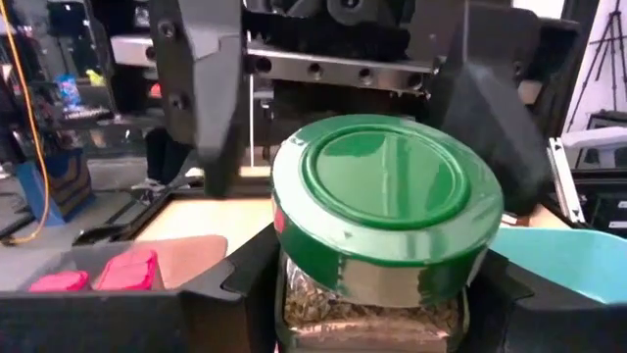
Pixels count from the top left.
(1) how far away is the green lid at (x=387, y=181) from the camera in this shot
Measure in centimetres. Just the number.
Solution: 6.6
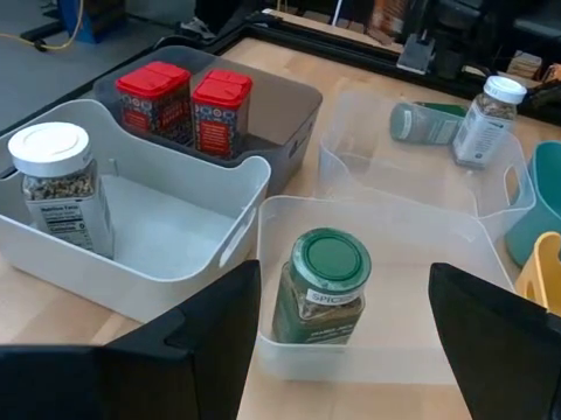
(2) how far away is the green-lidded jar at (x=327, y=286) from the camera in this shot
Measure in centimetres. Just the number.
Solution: 19.3
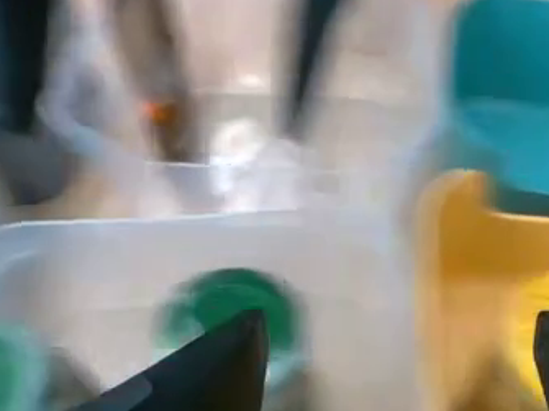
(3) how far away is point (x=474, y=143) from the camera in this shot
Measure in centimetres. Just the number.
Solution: 25.4
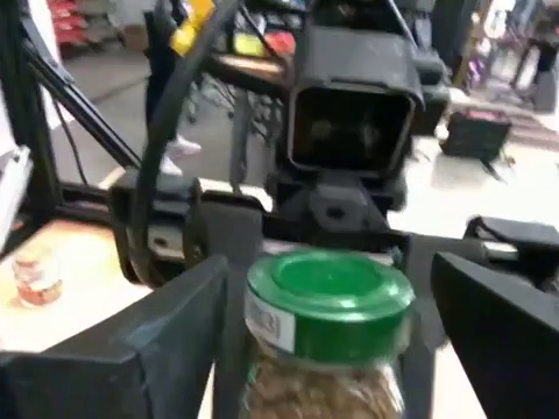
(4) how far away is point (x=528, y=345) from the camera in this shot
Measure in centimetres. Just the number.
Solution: 6.8
